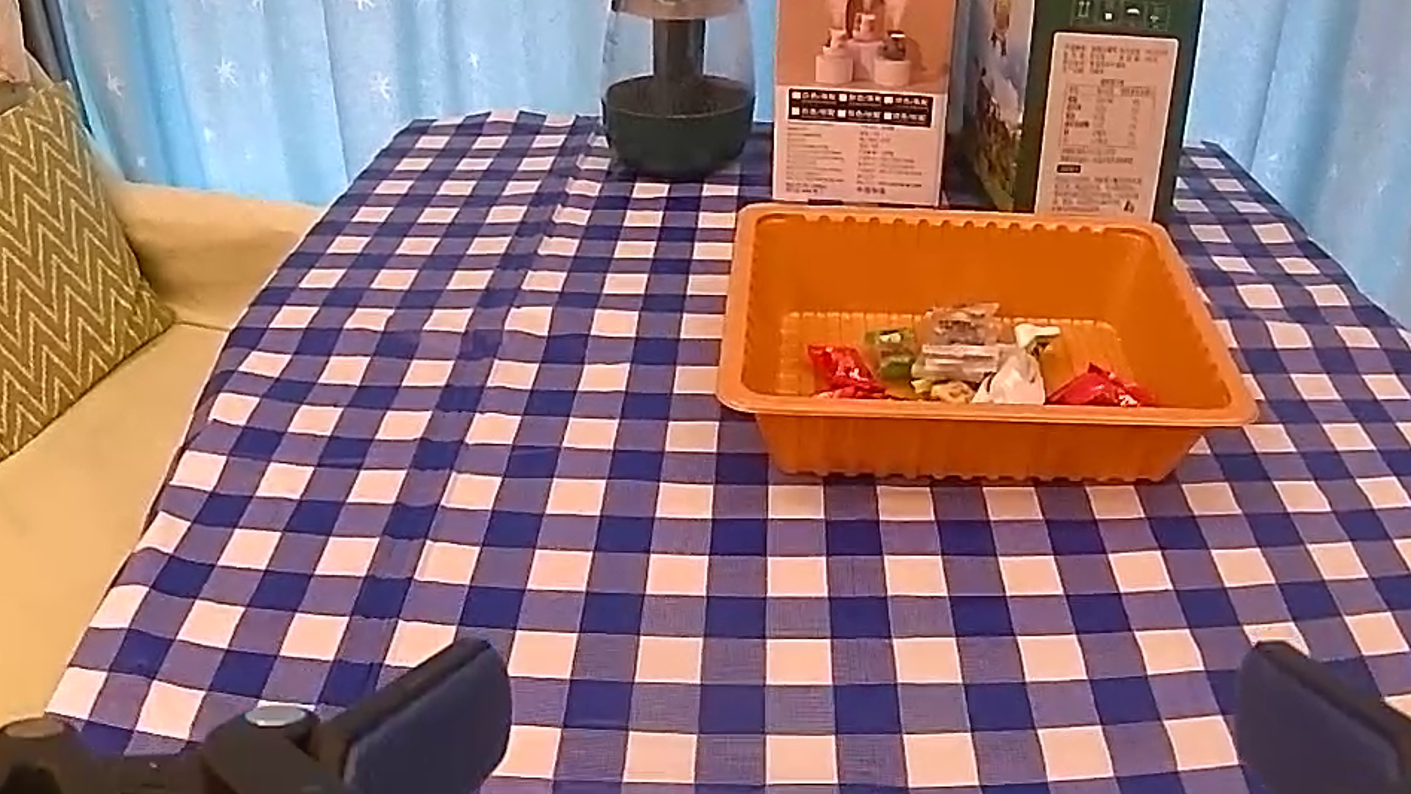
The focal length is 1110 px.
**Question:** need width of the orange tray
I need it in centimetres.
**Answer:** 27.5

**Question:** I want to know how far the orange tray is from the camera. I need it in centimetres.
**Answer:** 70.5

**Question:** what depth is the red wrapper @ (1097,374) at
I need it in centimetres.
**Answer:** 64.3

